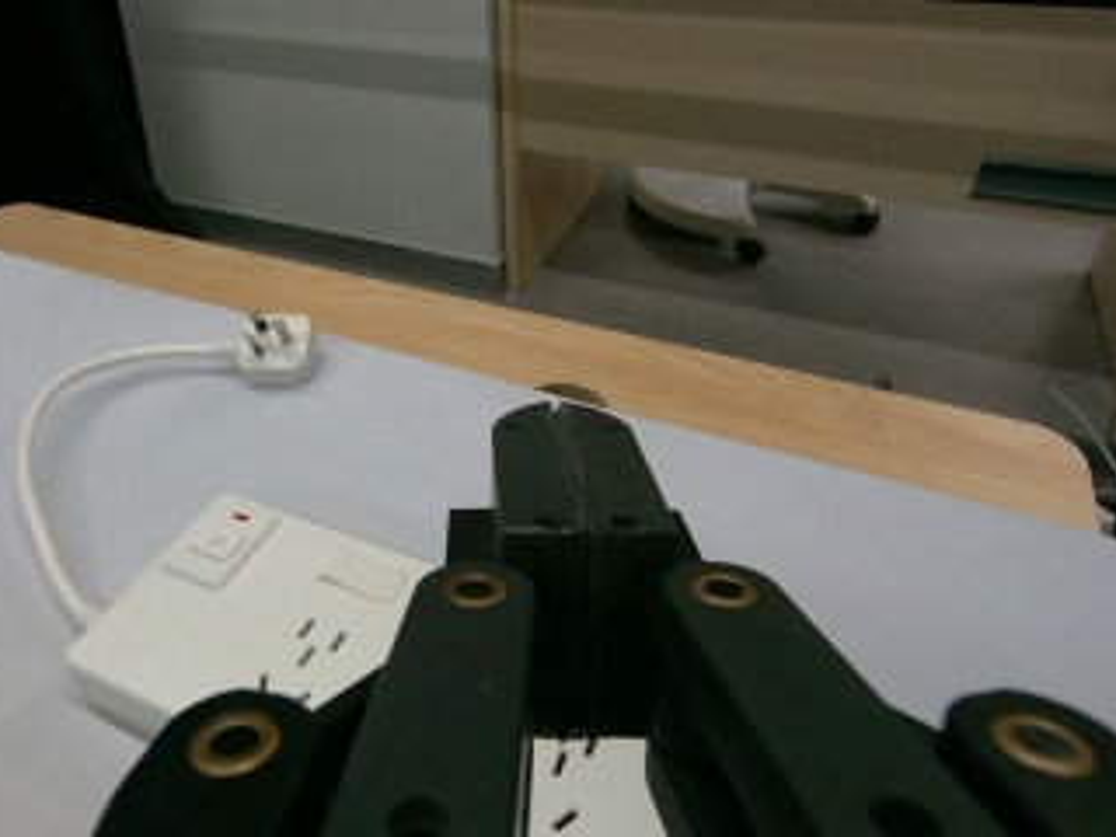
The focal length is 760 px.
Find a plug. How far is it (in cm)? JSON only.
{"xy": [277, 350], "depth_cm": 38.9}
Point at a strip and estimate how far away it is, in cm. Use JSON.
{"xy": [259, 612], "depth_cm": 25.8}
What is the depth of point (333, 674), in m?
0.239
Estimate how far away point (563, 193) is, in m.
1.727
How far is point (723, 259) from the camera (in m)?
1.757
